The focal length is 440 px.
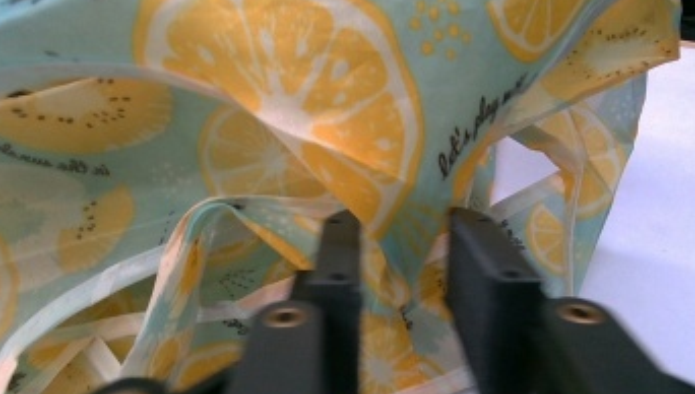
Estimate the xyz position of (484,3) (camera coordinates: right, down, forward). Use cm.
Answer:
(2.5, -3.6, 8.1)

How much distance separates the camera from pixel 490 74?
84mm

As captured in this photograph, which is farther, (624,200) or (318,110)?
(624,200)

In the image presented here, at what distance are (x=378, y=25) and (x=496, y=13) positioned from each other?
22 mm

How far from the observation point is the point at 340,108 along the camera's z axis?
3.30 inches

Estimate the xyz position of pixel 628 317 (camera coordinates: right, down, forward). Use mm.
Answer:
(114, 49, 171)

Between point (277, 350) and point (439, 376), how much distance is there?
11.1cm

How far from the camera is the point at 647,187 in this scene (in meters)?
0.220

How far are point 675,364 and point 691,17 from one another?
6.626ft

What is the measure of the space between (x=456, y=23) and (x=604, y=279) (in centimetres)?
15.4

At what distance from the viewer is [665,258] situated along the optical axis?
0.189 m

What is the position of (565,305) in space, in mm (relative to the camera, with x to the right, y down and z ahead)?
(35, 18, 69)

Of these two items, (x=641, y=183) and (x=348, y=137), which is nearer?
(x=348, y=137)

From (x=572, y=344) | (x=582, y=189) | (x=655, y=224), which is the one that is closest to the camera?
(x=572, y=344)

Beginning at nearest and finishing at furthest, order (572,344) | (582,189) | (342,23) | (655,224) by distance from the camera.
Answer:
(572,344), (342,23), (582,189), (655,224)

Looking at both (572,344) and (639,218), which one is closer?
(572,344)

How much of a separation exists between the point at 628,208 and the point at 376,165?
0.608ft

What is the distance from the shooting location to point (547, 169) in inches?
9.39

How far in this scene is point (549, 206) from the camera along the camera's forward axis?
163mm

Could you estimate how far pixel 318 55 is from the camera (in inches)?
3.25

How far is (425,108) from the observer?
0.084 meters

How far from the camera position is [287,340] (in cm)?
6.3
